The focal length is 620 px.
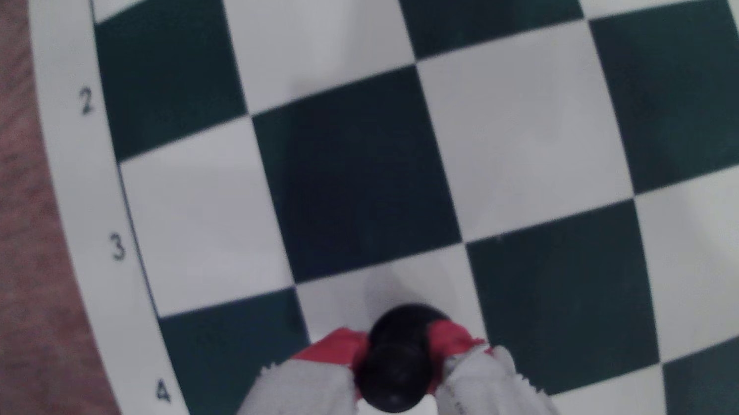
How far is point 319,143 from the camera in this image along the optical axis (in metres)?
0.13

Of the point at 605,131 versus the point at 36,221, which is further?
the point at 36,221

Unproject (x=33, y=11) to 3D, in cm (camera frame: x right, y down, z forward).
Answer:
(-9.5, -5.6, 14.0)

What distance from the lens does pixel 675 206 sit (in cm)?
11.4

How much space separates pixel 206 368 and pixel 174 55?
74 mm

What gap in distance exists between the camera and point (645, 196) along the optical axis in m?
0.12

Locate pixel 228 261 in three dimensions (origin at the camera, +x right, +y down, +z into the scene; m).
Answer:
(-0.031, 0.012, 0.134)

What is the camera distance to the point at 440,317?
0.395 feet

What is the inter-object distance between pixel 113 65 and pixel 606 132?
0.375 feet

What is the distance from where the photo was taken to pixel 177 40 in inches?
5.16

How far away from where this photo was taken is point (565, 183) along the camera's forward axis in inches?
4.65

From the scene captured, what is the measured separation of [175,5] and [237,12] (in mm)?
17

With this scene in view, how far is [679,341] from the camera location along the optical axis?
11.6 cm

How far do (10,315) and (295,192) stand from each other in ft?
0.33

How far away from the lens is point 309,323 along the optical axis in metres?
0.13

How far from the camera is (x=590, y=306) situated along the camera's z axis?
0.391 ft

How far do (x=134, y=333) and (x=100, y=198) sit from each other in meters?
0.04

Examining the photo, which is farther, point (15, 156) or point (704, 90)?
point (15, 156)

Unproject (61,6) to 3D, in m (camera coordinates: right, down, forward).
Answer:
(-0.084, -0.055, 0.137)

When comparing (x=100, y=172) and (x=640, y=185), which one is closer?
(x=640, y=185)

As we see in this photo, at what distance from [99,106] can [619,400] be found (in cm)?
14.1
